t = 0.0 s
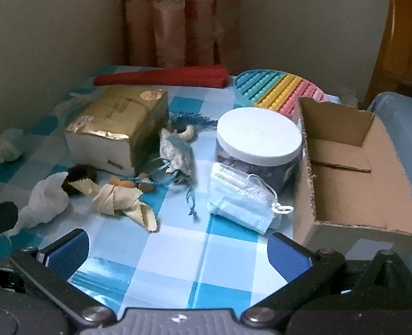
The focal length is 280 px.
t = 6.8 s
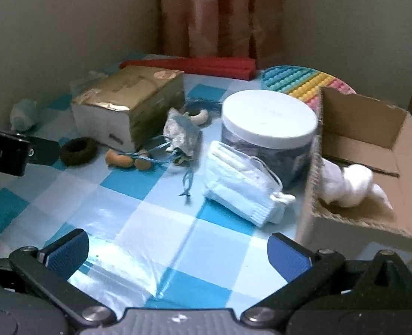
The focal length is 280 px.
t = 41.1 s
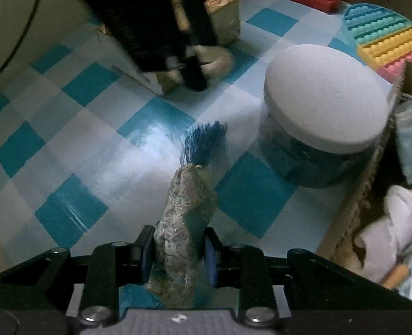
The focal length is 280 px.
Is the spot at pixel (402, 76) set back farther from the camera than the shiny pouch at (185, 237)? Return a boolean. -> true
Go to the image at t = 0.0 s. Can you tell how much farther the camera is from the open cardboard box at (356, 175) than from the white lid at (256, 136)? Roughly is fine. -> Roughly 6 cm.
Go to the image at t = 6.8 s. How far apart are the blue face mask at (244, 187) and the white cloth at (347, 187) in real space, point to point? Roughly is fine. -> Just about 9 cm.
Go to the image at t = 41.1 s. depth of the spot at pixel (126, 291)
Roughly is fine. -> The spot at pixel (126, 291) sits about 18 cm away.
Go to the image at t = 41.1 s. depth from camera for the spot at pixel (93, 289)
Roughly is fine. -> The camera is 7 cm from the spot at pixel (93, 289).
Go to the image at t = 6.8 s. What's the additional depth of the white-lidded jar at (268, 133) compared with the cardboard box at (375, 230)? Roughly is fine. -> Just about 8 cm.
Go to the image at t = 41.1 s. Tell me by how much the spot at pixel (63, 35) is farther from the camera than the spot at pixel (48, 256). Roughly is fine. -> It's 26 cm deeper.
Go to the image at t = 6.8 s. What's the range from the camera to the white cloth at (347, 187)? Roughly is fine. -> Roughly 22 cm.
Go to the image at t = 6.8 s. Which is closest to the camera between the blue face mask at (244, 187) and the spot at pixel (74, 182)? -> Closer: the blue face mask at (244, 187)
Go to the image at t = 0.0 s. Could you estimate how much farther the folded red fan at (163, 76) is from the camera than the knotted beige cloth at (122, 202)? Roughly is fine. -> The folded red fan at (163, 76) sits 24 cm further back.
